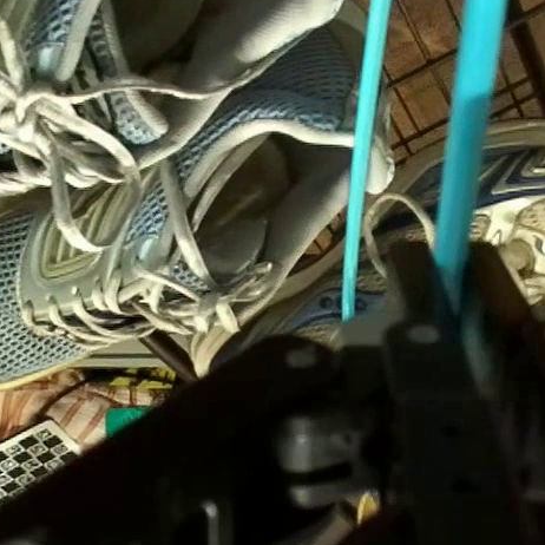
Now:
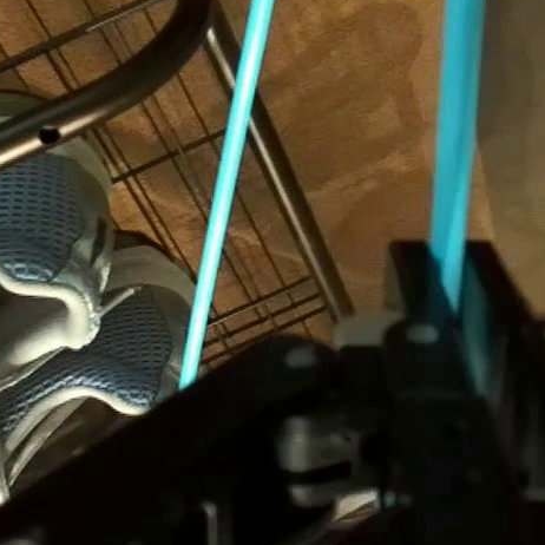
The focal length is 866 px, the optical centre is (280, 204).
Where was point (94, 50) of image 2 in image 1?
out of view
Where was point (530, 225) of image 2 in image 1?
out of view
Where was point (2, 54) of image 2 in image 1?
out of view
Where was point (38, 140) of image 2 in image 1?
out of view
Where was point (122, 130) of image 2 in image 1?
out of view
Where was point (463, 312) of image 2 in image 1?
on the gripper
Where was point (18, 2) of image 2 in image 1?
out of view
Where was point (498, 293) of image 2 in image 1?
on the gripper
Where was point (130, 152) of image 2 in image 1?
out of view
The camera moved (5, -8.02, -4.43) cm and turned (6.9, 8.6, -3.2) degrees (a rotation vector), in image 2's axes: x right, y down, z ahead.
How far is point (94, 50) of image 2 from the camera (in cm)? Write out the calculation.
In image 1: out of view, so can't triangulate
Depth ≈ 68.5 cm
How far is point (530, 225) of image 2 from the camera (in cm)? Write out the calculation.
In image 1: out of view, so can't triangulate
Depth ≈ 210.0 cm
